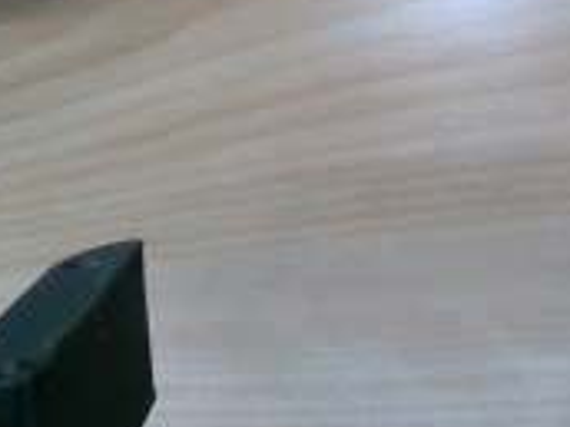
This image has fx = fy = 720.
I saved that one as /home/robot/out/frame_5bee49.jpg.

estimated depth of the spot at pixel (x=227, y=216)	14.8 cm
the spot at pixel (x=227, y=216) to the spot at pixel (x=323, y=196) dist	2.0 cm
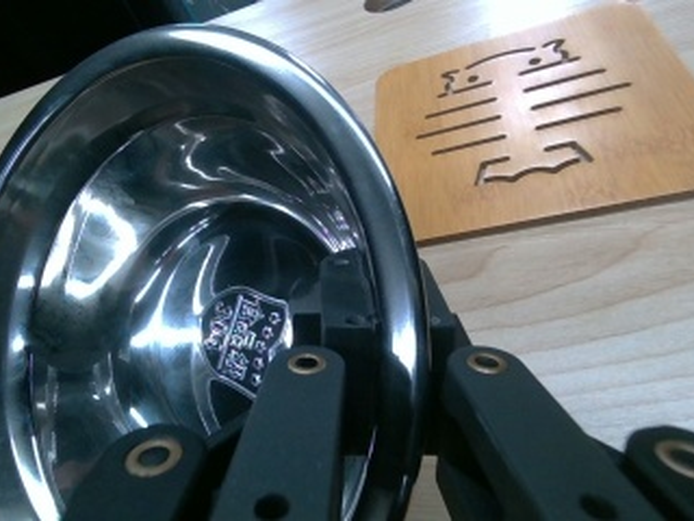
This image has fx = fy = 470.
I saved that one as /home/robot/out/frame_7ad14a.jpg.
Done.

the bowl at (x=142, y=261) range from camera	17.0 cm
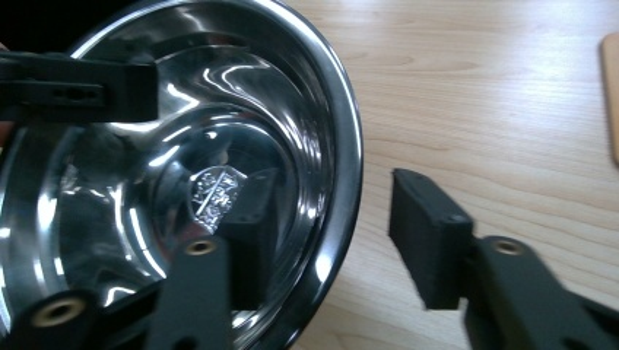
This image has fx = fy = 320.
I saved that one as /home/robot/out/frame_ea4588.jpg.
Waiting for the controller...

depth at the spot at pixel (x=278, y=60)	12.1 cm
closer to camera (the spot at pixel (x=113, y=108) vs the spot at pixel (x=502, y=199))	the spot at pixel (x=113, y=108)
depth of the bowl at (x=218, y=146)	15.9 cm
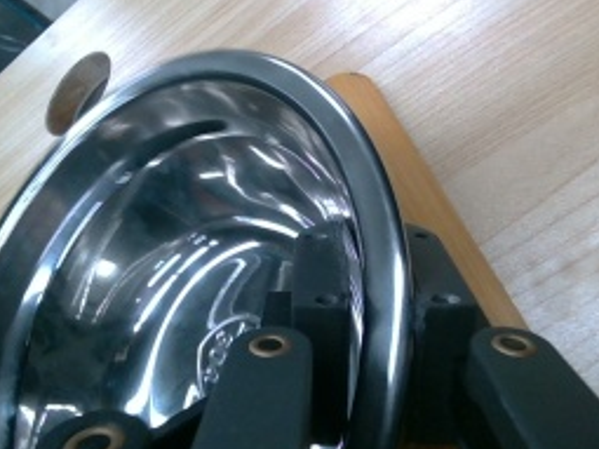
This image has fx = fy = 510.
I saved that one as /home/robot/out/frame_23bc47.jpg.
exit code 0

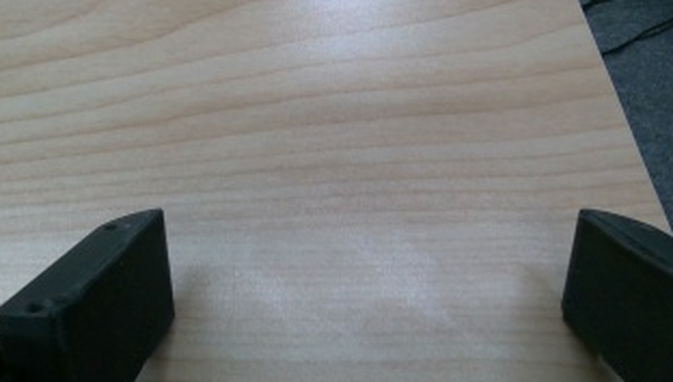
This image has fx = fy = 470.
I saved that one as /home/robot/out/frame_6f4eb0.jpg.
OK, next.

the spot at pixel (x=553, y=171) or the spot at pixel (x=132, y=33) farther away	the spot at pixel (x=132, y=33)
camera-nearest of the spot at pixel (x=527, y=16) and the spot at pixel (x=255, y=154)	the spot at pixel (x=255, y=154)
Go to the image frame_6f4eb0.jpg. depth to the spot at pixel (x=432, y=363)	9.4 cm
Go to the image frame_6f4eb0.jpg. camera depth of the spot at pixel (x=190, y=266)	10.4 cm
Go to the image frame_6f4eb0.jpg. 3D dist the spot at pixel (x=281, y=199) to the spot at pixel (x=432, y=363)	5.0 cm
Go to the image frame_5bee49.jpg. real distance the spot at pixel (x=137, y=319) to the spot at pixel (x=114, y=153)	7.8 cm
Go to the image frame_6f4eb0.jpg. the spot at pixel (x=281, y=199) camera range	11.2 cm
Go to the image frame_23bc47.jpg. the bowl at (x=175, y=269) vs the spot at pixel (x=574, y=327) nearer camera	the spot at pixel (x=574, y=327)
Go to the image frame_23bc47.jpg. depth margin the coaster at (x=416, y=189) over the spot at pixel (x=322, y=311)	5.8 cm
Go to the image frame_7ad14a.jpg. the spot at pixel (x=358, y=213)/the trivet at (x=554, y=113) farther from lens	the trivet at (x=554, y=113)
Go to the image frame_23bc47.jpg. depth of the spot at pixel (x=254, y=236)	15.4 cm
